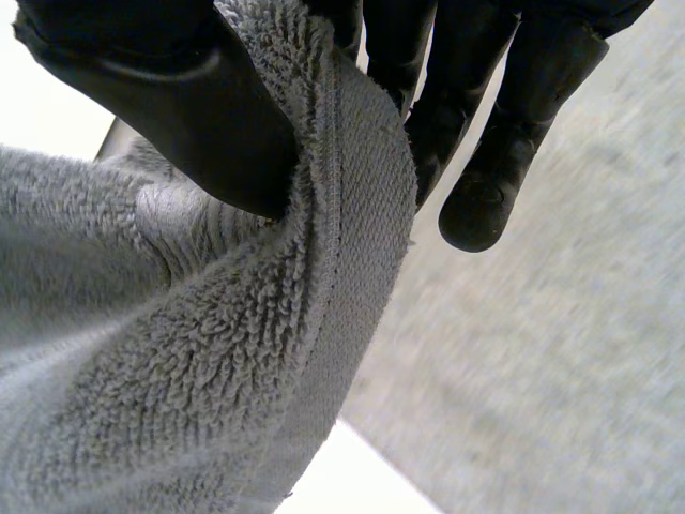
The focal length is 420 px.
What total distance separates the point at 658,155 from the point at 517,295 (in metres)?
0.25

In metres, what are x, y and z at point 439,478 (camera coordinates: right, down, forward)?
(0.155, 0.346, 0.644)

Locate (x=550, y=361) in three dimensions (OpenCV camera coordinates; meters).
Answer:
(0.298, 0.152, 0.589)

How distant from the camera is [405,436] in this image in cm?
66.8

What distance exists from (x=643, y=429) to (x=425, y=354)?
0.965 feet

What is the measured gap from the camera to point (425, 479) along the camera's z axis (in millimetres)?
653

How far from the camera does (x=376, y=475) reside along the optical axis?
634 mm

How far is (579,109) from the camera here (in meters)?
0.58

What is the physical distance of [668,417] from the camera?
0.53 meters

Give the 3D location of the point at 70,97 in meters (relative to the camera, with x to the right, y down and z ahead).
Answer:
(-0.543, -0.314, 0.844)

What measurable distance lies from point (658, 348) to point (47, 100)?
3.610ft

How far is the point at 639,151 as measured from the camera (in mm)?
550

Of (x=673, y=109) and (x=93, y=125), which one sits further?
(x=93, y=125)

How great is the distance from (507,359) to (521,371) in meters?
0.02

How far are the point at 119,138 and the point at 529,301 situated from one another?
2.972 ft

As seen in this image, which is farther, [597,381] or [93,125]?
[93,125]

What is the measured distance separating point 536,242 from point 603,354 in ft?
0.57

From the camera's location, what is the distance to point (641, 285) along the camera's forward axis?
547 mm

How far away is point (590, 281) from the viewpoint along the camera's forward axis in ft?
1.87

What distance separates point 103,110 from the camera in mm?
907
